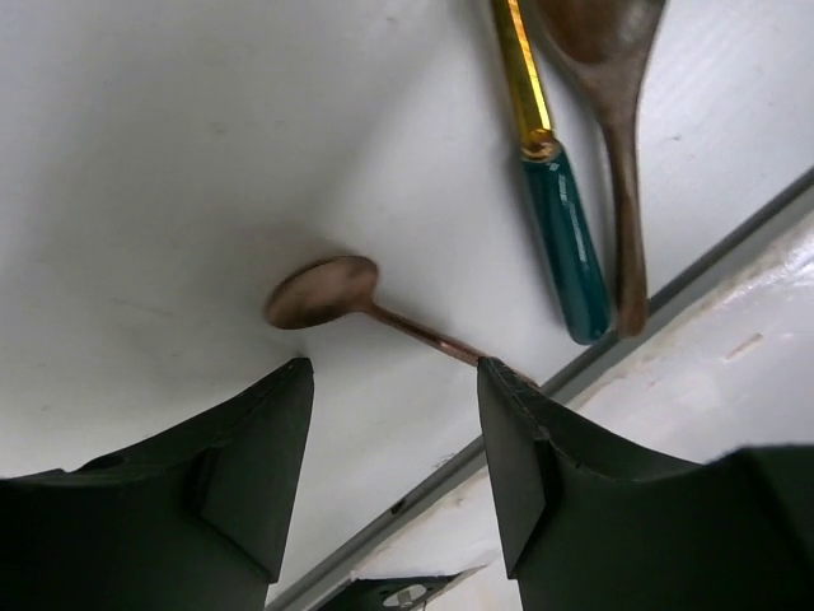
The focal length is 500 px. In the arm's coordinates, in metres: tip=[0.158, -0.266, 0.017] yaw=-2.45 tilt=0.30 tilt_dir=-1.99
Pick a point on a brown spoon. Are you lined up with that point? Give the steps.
Brown spoon: pixel (603, 38)
Going straight down, the gripper lands at: (385, 350)
Gap right in the image ≈ 0.045 m
Gap up in the image ≈ 0.087 m
Image right, in the arm's axes = (cos(yaw), sin(yaw)) = (cos(-2.45), sin(-2.45)) = (-0.770, -0.638)
Image up, in the arm's axes = (-sin(yaw), cos(yaw)) = (0.638, -0.770)
Move = gap right · image right + gap up · image up = 0.045 · (-0.770, -0.638) + 0.087 · (0.638, -0.770) = (0.021, -0.096) m
New position = tip + move = (0.158, -0.266) + (0.021, -0.096) = (0.179, -0.362) m
Length of the move = √(0.021² + (-0.096)²) = 0.098 m
Lined up (within 0.02 m)? 0.098 ≥ 0.02, so no
